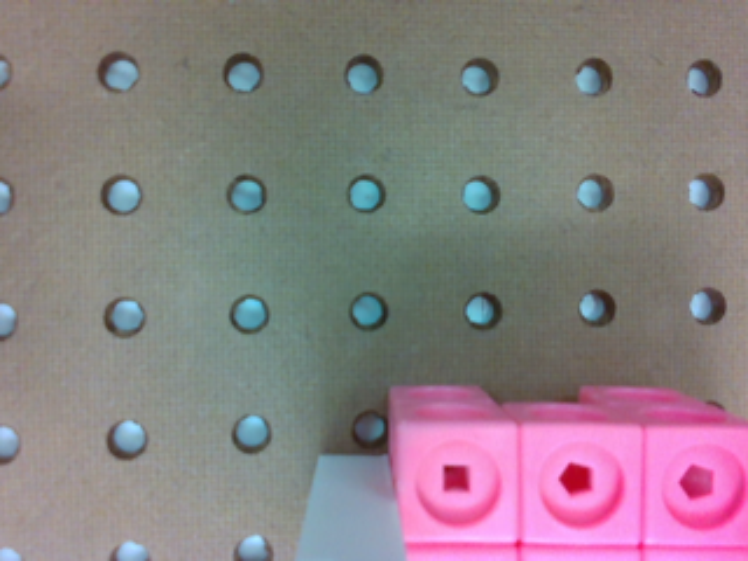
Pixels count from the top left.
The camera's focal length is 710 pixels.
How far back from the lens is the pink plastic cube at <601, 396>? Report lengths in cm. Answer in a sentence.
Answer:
Relative to the camera, the pink plastic cube at <601, 396> sits at a depth of 15.0 cm.
